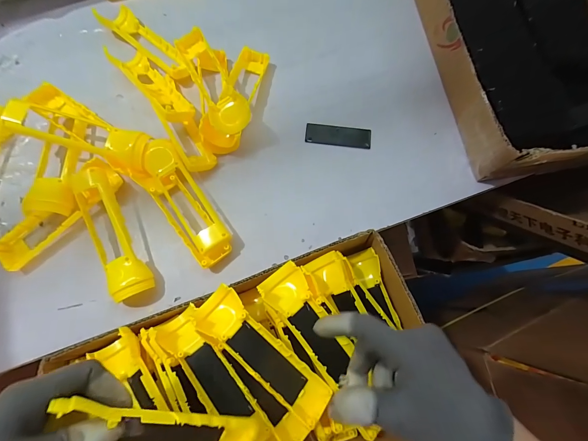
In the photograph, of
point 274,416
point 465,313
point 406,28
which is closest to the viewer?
point 274,416

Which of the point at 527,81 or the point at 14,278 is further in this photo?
the point at 527,81

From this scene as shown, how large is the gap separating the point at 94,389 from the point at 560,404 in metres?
0.498

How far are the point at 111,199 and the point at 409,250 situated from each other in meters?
0.577

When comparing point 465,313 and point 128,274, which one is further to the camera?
point 465,313

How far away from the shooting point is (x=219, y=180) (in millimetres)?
390

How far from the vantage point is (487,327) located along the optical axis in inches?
24.96

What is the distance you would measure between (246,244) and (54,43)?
467mm

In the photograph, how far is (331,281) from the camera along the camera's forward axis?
0.345 meters

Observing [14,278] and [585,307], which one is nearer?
[14,278]

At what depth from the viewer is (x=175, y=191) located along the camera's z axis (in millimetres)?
380

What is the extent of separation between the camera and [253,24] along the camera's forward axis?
0.491 m

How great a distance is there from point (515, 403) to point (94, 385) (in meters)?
0.523

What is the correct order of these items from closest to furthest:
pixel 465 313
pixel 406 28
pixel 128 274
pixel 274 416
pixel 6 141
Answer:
pixel 274 416 → pixel 128 274 → pixel 6 141 → pixel 406 28 → pixel 465 313

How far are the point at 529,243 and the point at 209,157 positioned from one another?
1.942ft

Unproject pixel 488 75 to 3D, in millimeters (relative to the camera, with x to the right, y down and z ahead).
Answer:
(292, -218, 432)

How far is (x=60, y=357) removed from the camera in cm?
33.6

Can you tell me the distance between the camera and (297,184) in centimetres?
38.9

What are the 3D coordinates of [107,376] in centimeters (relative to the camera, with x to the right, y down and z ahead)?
(-14.5, 12.1, 22.3)

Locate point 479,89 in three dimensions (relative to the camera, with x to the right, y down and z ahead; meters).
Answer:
(0.230, -0.162, 0.356)

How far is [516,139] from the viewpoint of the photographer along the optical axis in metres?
0.417

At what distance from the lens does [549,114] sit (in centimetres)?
38.5

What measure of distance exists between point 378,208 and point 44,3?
2.113ft
